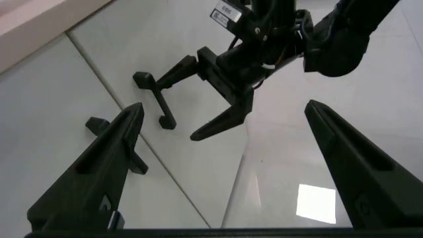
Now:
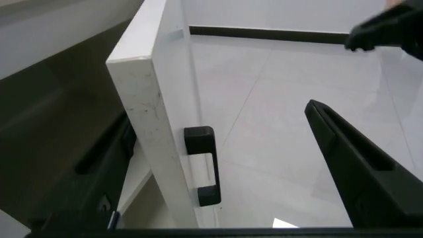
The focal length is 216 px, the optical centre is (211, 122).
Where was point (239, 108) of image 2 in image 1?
hidden
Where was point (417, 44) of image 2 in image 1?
moved
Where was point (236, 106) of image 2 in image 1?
hidden
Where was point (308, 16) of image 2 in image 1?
out of view
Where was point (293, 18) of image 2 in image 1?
out of view
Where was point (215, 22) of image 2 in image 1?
out of view
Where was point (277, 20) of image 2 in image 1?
out of view
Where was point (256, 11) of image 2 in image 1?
out of view
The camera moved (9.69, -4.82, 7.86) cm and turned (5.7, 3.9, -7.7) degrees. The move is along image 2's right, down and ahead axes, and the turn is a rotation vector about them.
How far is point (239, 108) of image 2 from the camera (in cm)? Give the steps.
Same point in image 1: hidden, so can't triangulate
Depth ≈ 114.6 cm
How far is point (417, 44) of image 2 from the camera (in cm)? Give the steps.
Same point in image 1: it moved, so can't triangulate
Depth ≈ 17.7 cm
